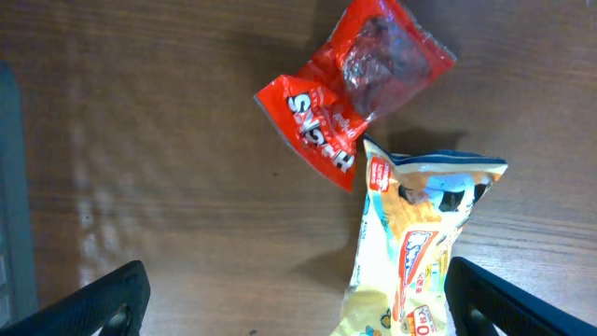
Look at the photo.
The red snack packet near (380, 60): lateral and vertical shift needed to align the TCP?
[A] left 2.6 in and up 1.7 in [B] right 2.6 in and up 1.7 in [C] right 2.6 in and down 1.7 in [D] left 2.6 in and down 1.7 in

B

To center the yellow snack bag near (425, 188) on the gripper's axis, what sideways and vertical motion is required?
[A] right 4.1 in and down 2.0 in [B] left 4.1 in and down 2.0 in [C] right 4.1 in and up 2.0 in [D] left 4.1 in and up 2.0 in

A

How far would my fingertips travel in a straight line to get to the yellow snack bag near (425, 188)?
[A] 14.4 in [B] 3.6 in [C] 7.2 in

C

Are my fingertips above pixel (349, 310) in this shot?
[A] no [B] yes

B

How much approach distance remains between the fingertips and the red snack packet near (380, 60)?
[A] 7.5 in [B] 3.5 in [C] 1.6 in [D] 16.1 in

A

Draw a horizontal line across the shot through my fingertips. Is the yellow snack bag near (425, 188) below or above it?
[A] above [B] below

A

